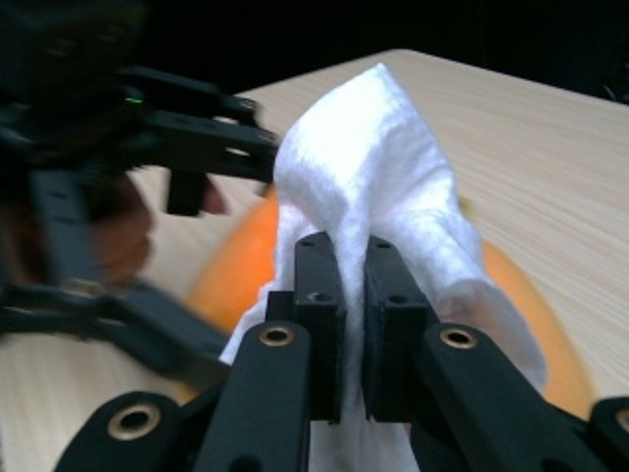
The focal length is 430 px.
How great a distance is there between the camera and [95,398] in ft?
0.691

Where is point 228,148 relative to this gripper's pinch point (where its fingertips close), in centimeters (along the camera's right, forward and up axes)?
(-3.9, 5.8, 4.2)

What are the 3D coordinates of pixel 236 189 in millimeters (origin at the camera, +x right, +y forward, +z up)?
(-67, 365, 40)

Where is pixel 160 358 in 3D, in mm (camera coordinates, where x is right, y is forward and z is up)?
(-40, 109, -32)

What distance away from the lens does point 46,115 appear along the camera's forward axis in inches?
5.59

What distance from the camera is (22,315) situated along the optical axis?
0.109 m

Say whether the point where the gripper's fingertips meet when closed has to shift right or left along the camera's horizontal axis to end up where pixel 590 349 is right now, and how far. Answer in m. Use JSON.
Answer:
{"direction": "right", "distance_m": 0.138}

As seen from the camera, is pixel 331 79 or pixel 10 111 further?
pixel 331 79

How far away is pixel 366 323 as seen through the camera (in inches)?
3.27

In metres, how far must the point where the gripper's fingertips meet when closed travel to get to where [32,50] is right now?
0.107

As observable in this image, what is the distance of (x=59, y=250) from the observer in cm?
11.6

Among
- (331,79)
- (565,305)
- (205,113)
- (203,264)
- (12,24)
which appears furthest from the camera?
(331,79)

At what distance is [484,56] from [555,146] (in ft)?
4.028

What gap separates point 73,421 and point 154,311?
138 millimetres

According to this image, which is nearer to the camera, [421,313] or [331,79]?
[421,313]

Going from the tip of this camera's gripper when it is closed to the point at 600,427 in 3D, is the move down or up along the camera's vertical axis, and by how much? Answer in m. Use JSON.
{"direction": "down", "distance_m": 0.018}

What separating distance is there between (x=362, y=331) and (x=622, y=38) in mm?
1725

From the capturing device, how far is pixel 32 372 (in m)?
0.223

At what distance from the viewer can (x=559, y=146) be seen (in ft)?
1.309

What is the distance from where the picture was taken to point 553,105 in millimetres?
476

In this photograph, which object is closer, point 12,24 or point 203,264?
point 12,24

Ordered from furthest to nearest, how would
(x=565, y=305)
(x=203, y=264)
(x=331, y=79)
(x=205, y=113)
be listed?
(x=331, y=79), (x=203, y=264), (x=565, y=305), (x=205, y=113)

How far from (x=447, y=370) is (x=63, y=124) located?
143 mm

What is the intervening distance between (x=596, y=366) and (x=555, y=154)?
0.763ft

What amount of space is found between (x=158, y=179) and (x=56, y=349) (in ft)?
0.619

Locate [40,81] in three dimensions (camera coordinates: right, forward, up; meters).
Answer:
(-0.088, 0.132, 0.049)

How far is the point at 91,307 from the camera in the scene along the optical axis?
0.108m
